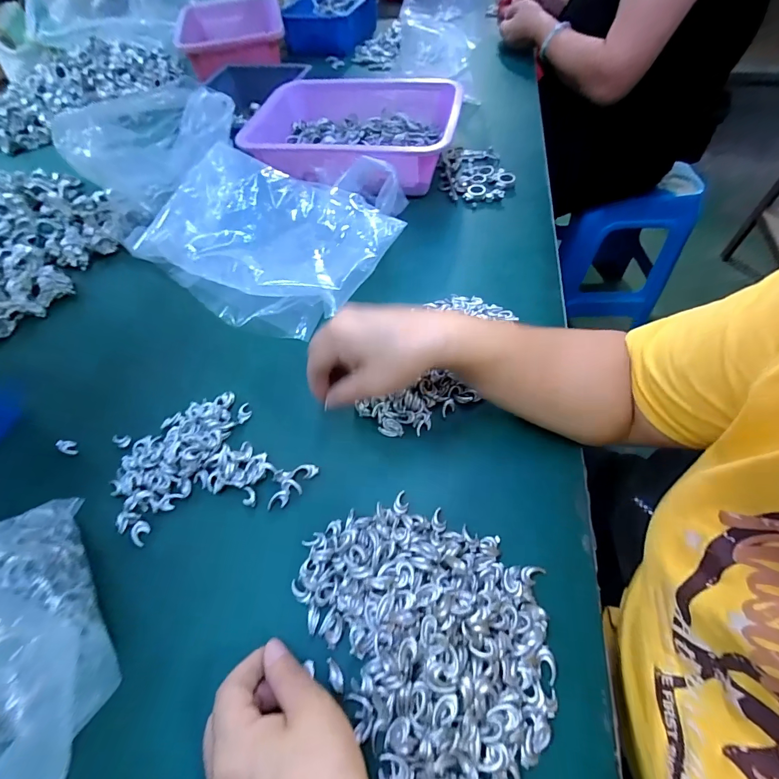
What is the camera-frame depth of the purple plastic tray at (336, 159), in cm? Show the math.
Edges: (256, 111), (451, 141)
Physical size parallel to the image plane ≈ 30.7 cm
Size in pixels = √((451 - 256)² + (141 - 111)²) = 197 px
Focal length ≈ 380 px
Depth = focal length × physical size / size in pixels = 380 × 30.7 / 197 = 59.2 cm
